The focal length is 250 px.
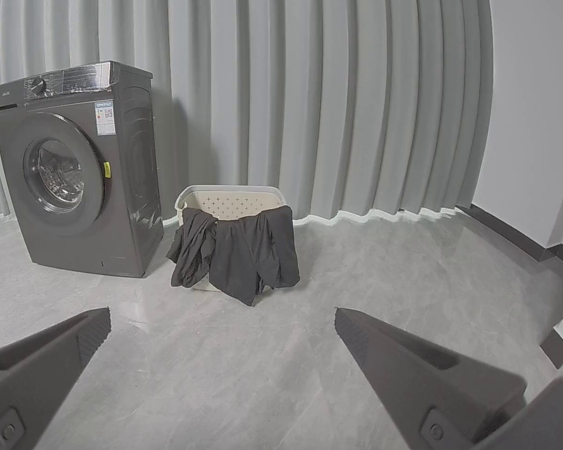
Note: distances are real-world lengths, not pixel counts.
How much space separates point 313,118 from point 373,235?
2.437 ft

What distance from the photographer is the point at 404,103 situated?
1.329 metres

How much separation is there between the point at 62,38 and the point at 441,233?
8.370 feet

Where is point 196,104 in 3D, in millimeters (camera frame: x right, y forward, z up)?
(-409, 1089, 607)

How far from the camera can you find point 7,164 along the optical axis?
0.536 metres

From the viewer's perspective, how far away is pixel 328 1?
3.286ft

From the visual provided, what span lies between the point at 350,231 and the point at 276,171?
56.1 centimetres

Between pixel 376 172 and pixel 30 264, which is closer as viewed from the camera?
pixel 30 264

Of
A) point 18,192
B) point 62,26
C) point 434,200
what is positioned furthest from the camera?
point 434,200

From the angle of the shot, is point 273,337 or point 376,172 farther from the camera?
point 376,172

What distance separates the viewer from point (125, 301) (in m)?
0.791

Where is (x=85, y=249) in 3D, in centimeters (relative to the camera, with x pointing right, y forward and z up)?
(-76.9, 78.9, -12.7)

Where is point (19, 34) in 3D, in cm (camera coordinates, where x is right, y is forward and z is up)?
(-145.2, 60.3, 108.0)

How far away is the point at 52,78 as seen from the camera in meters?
0.476

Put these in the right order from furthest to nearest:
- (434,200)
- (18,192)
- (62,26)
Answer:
(434,200)
(62,26)
(18,192)

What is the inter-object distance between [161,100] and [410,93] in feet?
4.639

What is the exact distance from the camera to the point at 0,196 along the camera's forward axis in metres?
0.963

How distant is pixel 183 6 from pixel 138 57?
35.7 centimetres

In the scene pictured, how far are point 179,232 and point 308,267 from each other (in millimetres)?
613

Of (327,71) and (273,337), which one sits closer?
(273,337)

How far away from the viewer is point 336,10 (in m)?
1.015

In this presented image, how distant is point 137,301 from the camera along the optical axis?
31.72 inches

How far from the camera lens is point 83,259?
80.9 centimetres
